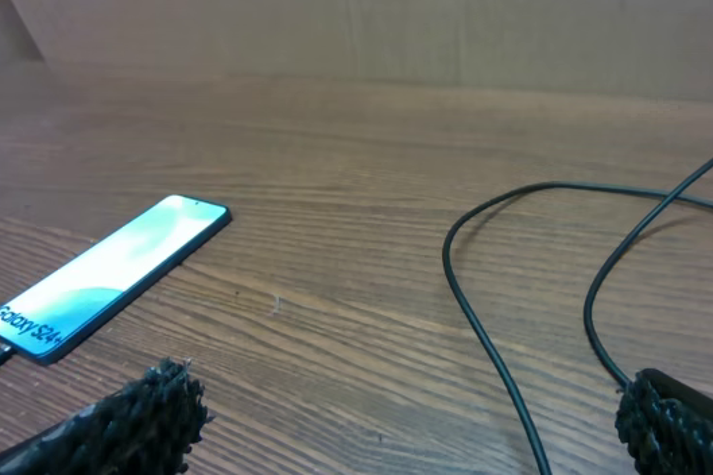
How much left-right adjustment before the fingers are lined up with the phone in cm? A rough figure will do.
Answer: 24 cm to the left to line up with the phone.
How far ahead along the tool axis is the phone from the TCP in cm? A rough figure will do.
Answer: Around 16 cm to go.
